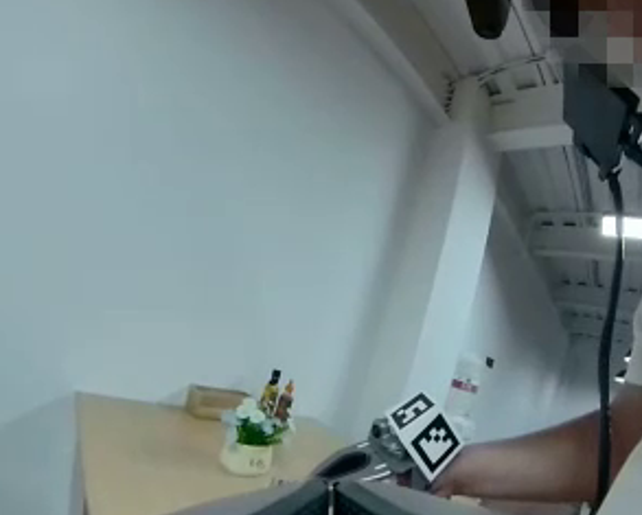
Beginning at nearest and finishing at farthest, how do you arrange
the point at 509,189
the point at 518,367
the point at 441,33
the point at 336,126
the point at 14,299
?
1. the point at 14,299
2. the point at 336,126
3. the point at 441,33
4. the point at 509,189
5. the point at 518,367

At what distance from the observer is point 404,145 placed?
5.636ft

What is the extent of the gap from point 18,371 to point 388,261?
5.240 feet

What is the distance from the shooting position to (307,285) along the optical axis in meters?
1.38

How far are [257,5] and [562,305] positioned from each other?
4633mm

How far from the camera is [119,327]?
0.92m

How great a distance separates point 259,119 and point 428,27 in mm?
1208

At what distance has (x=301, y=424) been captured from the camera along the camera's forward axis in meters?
1.26

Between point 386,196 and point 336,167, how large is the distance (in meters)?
0.35

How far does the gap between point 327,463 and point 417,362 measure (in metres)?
1.25

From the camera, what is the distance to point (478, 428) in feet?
9.06

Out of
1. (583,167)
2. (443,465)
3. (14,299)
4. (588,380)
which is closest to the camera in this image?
(443,465)

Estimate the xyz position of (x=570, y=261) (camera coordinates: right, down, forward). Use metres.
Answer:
(2.982, -0.033, 3.448)

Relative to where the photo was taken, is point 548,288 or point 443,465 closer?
point 443,465

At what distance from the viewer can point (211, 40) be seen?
1063mm

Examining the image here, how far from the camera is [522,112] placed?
5.767 ft

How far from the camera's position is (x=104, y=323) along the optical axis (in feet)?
2.91

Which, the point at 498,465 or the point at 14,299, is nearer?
the point at 498,465

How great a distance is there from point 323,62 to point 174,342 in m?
1.27

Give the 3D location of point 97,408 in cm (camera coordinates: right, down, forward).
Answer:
(-62.7, 40.2, 75.5)

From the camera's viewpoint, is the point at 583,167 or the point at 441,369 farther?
the point at 583,167

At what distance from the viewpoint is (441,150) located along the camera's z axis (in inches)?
71.39

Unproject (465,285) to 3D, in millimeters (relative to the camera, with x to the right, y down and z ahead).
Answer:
(815, 147, 1779)
